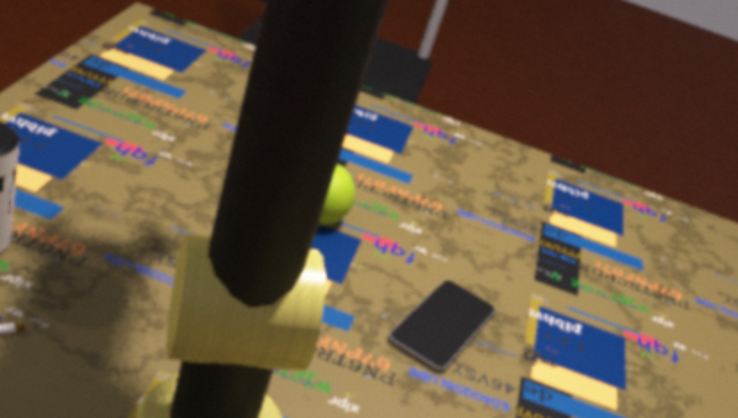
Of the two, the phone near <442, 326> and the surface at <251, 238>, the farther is the phone near <442, 326>.
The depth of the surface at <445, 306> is 1006 millimeters.
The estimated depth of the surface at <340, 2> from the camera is 516 millimeters.
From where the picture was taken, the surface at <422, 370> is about 923 millimeters away.
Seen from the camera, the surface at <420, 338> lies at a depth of 950 millimeters.
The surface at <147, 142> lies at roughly 1126 millimeters from the camera.
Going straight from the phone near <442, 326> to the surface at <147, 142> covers 428 millimeters.
